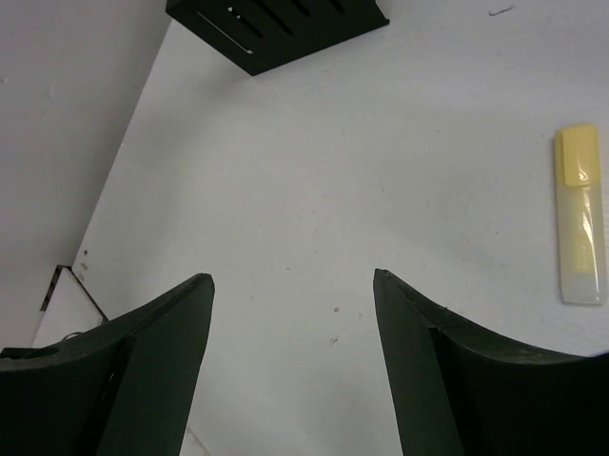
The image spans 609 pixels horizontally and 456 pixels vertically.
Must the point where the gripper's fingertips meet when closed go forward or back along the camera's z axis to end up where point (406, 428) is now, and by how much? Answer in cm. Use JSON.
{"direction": "back", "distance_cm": 4.5}

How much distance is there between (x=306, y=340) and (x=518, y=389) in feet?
1.018

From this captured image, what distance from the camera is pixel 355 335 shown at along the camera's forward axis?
31.9cm

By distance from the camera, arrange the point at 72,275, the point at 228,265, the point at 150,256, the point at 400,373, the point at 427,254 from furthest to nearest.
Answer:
the point at 72,275 → the point at 150,256 → the point at 228,265 → the point at 427,254 → the point at 400,373

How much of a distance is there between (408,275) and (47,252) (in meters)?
0.671

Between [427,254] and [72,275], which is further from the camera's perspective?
[72,275]

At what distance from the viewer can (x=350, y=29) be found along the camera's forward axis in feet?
1.237

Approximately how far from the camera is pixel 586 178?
0.232 m

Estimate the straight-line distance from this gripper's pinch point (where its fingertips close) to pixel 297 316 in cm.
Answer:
21.9

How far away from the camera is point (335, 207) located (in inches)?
14.11

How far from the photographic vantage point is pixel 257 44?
413mm

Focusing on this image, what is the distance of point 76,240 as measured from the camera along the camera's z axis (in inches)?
27.97

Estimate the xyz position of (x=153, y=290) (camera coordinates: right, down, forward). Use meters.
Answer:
(-0.206, 0.080, 0.505)

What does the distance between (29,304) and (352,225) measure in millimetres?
664

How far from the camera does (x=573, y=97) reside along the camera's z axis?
0.848 ft

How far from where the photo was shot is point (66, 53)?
60.9 cm

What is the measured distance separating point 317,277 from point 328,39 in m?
0.250

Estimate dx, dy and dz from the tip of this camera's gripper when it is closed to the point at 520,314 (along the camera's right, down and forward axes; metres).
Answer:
(0.149, 0.038, 0.102)

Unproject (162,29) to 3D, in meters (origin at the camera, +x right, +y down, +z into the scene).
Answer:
(-0.275, -0.384, 0.711)

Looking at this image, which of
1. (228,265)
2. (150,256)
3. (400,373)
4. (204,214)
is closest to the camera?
(400,373)

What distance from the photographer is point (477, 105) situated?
0.976 feet

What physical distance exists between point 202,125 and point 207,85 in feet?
0.203

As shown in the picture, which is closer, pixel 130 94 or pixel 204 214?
pixel 204 214

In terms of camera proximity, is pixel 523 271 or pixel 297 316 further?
pixel 297 316

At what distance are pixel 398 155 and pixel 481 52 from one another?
0.342 ft

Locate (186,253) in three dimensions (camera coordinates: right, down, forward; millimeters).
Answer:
(-152, 29, 480)

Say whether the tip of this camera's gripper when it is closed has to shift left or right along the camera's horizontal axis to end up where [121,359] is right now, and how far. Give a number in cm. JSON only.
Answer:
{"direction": "left", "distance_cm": 3.3}
